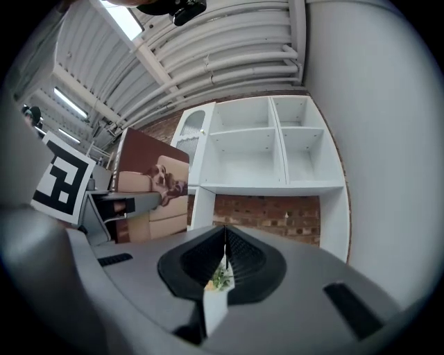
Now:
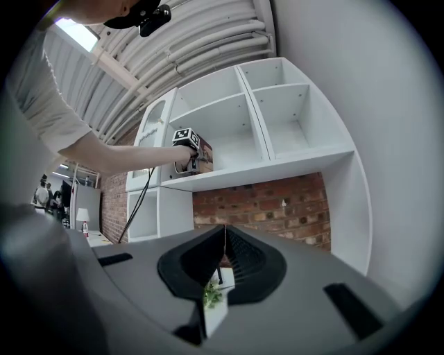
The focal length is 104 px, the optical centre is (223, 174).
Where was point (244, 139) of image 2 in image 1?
[264, 159]
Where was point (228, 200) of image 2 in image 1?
[243, 205]
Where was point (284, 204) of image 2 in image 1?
[286, 216]
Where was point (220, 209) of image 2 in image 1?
[235, 211]
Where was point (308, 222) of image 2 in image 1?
[303, 234]
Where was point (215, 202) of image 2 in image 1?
[232, 205]
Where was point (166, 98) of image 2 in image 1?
[205, 109]
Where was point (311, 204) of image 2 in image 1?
[307, 220]
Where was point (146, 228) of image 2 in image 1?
hidden
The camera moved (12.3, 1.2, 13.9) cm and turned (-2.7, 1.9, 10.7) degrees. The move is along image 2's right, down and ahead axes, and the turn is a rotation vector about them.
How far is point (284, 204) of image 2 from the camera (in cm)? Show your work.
Match in image 1: (286, 216)
Lens distortion: too large to triangulate
Depth ~ 48.3 cm
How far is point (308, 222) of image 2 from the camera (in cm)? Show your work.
Match in image 1: (303, 234)
Lens distortion: too large to triangulate
Depth ~ 42.0 cm
